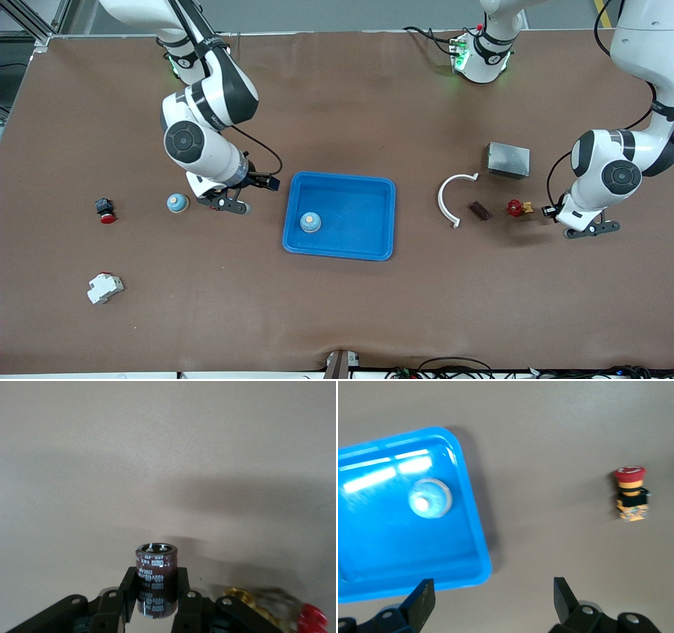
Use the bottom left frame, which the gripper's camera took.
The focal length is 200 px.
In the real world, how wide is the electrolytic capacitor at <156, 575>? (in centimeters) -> The width across the electrolytic capacitor at <156, 575> works out to 2.6 cm.
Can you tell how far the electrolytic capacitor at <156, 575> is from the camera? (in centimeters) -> The electrolytic capacitor at <156, 575> appears at a camera distance of 13.3 cm.
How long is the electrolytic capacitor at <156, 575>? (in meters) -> The longest visible dimension of the electrolytic capacitor at <156, 575> is 0.052 m.
